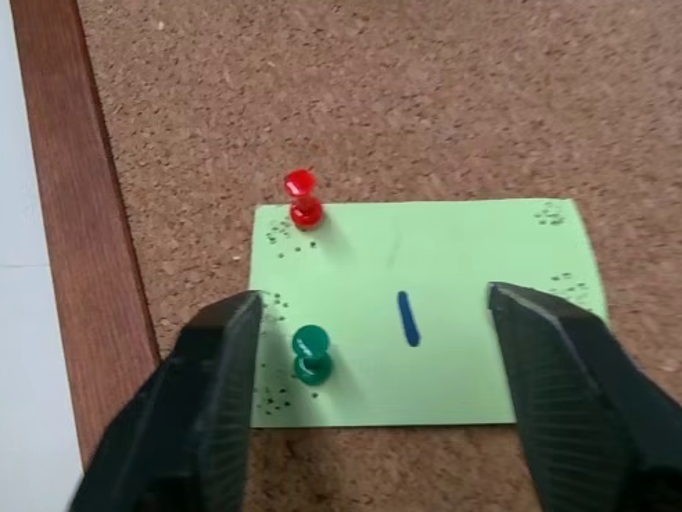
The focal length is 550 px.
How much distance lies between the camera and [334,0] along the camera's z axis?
15.6cm

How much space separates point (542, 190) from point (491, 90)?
0.103 ft

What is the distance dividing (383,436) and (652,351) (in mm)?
59

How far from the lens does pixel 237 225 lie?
124 millimetres

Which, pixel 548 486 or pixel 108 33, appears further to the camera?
pixel 108 33

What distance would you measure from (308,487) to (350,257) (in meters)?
0.05

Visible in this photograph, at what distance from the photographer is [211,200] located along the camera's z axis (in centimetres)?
12.7

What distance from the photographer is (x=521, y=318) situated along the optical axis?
102 millimetres

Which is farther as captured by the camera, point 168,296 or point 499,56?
point 499,56

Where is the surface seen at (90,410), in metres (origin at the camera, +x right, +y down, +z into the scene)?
(-0.049, 0.030, 0.106)

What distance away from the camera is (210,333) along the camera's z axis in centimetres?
8.7

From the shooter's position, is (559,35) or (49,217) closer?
(49,217)

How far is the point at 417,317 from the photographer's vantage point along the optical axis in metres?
0.12

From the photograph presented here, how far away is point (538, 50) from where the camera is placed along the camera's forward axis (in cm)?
14.9

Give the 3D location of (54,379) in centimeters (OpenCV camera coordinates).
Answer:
(-6.3, 2.7, 11.8)

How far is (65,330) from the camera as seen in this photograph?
0.368ft

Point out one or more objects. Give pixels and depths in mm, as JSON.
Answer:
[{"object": "green pushpin", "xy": [311, 353], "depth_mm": 102}, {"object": "red pushpin", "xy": [301, 196], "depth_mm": 112}]

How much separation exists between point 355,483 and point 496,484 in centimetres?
2.7
